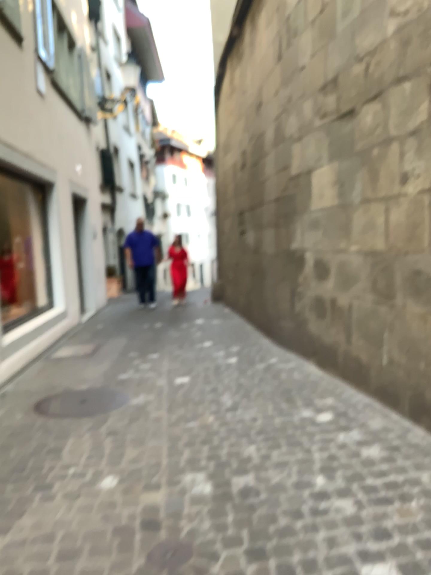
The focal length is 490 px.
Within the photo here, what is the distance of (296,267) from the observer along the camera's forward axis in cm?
462

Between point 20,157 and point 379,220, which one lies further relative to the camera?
point 20,157

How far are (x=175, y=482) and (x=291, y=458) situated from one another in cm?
63

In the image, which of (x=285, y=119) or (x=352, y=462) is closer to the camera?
(x=352, y=462)

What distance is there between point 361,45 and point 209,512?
3.10 m

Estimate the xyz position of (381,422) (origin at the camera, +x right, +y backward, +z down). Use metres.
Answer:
(1.01, -2.93, 0.85)

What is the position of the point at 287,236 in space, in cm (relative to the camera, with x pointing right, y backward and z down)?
(72, -483, -45)

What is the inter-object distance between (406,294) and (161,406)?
6.21ft

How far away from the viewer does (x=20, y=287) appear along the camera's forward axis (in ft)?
15.0

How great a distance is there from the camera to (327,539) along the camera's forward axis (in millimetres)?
1892

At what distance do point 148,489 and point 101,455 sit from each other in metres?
0.53

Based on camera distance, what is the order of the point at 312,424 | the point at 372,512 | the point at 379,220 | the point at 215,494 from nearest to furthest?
the point at 372,512, the point at 215,494, the point at 312,424, the point at 379,220

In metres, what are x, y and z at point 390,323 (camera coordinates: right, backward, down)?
(1.14, -3.15, 0.27)

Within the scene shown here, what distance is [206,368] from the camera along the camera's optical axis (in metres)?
4.57

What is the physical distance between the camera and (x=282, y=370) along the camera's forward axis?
4.22 m

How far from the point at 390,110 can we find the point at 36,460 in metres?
3.00

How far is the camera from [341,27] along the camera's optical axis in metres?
3.61

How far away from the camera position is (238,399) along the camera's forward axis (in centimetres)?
359

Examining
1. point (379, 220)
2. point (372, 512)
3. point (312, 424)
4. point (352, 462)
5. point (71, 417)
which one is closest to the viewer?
point (372, 512)

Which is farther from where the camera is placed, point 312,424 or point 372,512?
point 312,424

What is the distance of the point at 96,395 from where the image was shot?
12.8 ft

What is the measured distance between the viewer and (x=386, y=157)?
3102 millimetres

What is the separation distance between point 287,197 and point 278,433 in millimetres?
2606
